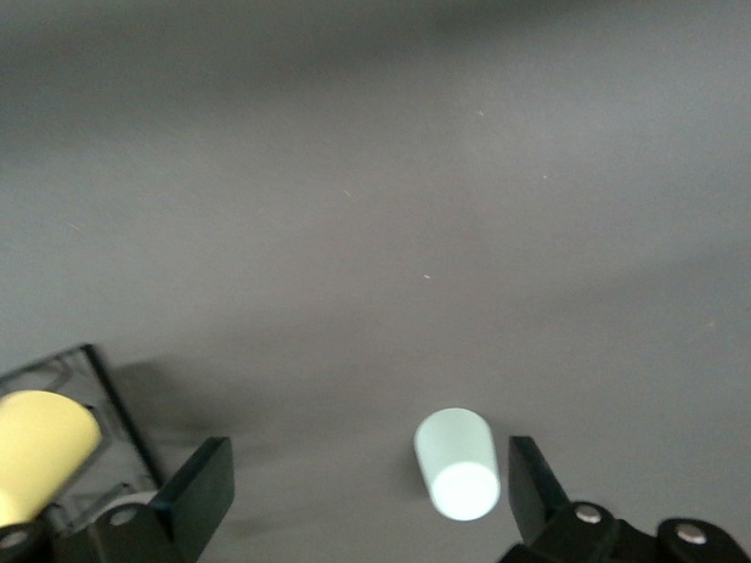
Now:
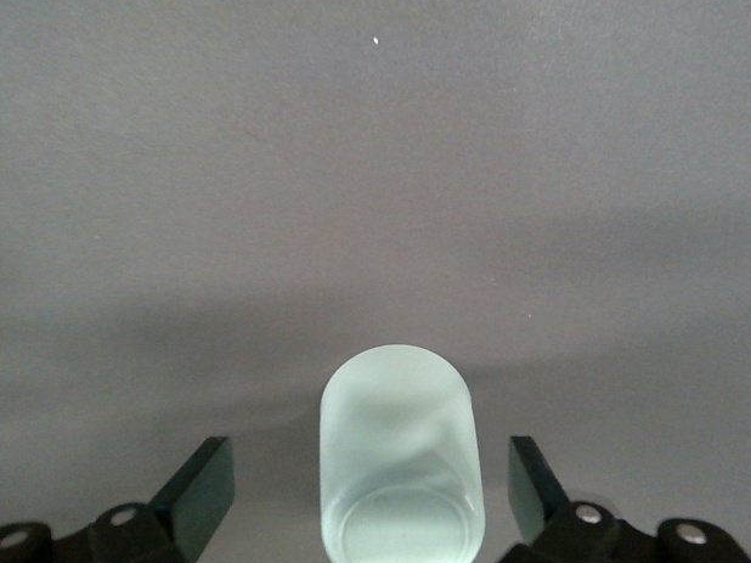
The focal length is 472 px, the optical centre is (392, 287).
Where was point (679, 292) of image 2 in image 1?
[588, 367]
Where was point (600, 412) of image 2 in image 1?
[557, 432]
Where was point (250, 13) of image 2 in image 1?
[367, 272]
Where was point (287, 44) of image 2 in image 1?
[384, 282]
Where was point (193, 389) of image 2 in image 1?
[349, 441]
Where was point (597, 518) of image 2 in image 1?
on the gripper
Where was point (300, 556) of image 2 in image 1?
[407, 523]
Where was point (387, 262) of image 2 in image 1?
[438, 370]
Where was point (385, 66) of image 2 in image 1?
[429, 285]
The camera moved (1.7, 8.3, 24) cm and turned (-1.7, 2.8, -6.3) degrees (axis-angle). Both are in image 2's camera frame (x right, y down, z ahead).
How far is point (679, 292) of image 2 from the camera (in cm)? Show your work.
In image 1: (588, 367)
Lens distortion: small
Without the rotation = (588, 367) rotated by (1.7, -2.8, 6.3) degrees = (552, 371)
Shift in x = 552 − 679 = -127 px
Pixels from centre = 552 − 392 = 160 px
Depth = (focal length × move right − pixels from centre × move ahead) ÷ shift = (472 × 1.7 − 160 × 24) ÷ (-127) = (802.4 − 3840) ÷ (-127) = -3037.6 ÷ (-127) = 23.9 cm
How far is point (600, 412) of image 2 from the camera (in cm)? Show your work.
In image 1: (557, 432)
Lens distortion: small
Without the rotation = (557, 432) rotated by (1.7, -2.8, 6.3) degrees = (515, 430)
Shift in x = 515 − 600 = -85 px
Pixels from centre = 515 − 392 = 123 px
Depth = (focal length × move right − pixels from centre × move ahead) ÷ shift = (472 × 1.7 − 123 × 24) ÷ (-85) = (802.4 − 2952) ÷ (-85) = -2149.6 ÷ (-85) = 25.3 cm
